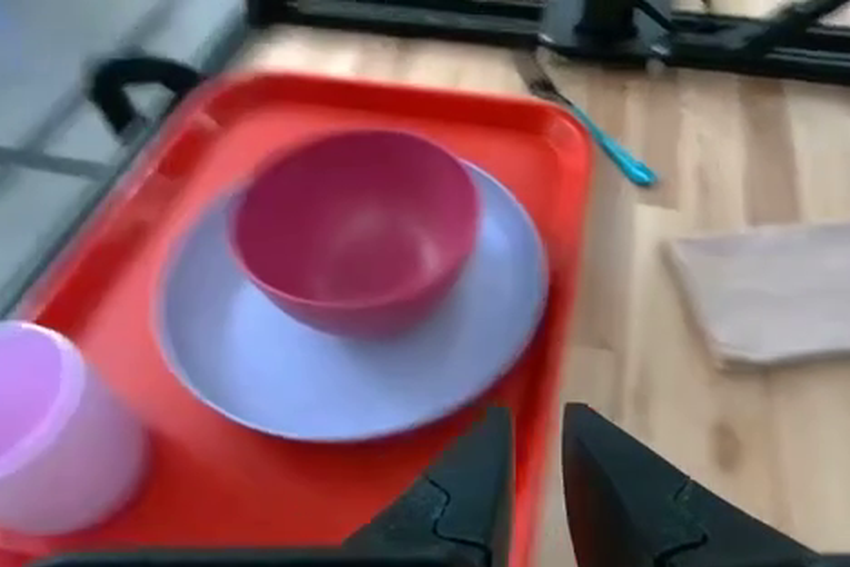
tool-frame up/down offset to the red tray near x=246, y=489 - 14.5 centimeters down.
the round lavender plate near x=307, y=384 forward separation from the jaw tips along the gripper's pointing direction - 24.1 centimeters.
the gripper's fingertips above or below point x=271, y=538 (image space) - Above.
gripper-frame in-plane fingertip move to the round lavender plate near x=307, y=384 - 12.6 centimeters to the left; 10.2 centimeters down.
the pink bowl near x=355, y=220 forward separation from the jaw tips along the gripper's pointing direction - 31.7 centimeters.
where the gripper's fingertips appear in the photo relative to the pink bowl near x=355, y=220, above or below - Below.
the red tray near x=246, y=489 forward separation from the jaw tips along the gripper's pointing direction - 19.1 centimeters.
